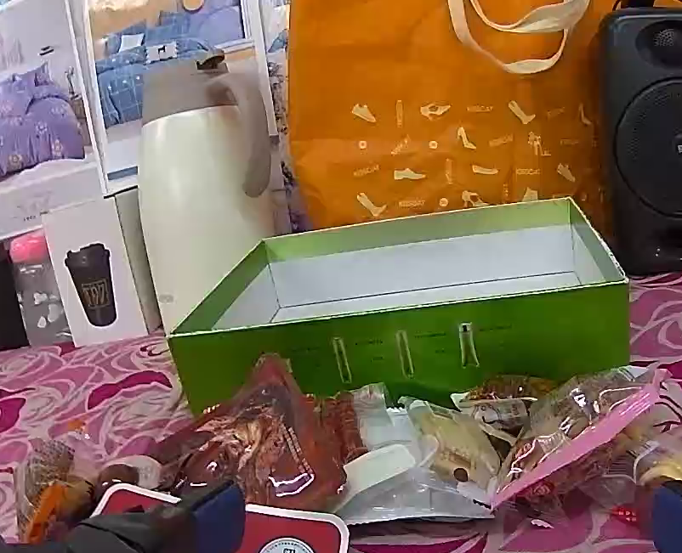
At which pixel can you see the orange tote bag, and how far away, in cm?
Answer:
(450, 89), 57 cm
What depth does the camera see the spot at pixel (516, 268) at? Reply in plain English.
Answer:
By my estimate, the spot at pixel (516, 268) is 55 cm from the camera.
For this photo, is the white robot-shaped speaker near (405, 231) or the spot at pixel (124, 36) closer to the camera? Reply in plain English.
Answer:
The camera can't see the white robot-shaped speaker from here.
